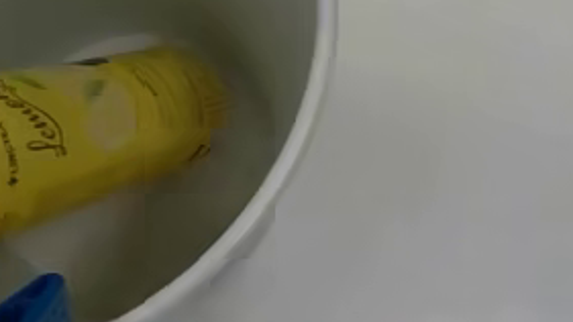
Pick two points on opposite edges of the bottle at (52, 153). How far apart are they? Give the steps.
True size ≈ 5.9 cm
Edges: (38, 70), (63, 210)
Size in the image = sqrt((63 - 38)^2 + (210 - 70)^2) = 142 px
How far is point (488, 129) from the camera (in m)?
0.463
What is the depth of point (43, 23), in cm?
42.6
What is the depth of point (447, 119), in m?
0.464
